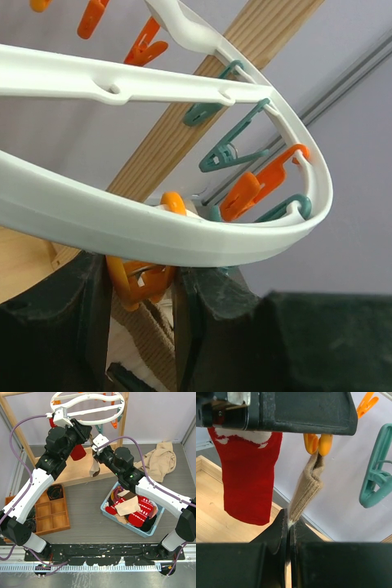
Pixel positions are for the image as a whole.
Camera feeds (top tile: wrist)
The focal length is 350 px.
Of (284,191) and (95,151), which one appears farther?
(284,191)

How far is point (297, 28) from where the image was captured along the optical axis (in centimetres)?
29.2

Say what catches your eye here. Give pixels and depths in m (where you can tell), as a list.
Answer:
- ring (45, 196)
- orange clip (143, 274): 0.117 m

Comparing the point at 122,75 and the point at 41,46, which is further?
the point at 41,46

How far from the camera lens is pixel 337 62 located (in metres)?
0.72

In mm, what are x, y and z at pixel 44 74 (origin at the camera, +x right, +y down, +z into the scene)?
(-49, -39, 107)

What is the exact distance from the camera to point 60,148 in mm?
579

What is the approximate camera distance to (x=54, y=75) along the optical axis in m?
0.11

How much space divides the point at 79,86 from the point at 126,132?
20.44 inches

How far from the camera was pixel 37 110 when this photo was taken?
0.49 meters

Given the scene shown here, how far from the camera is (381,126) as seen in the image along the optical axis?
2.401 feet

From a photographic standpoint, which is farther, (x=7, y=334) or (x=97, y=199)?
(x=97, y=199)

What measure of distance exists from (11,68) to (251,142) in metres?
0.79

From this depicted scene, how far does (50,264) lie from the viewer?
0.56 m

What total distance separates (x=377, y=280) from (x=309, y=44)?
1.487 ft

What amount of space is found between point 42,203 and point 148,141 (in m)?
0.33

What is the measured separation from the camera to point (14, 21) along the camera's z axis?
0.38 meters

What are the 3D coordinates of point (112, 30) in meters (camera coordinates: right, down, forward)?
(-0.109, -0.218, 0.452)
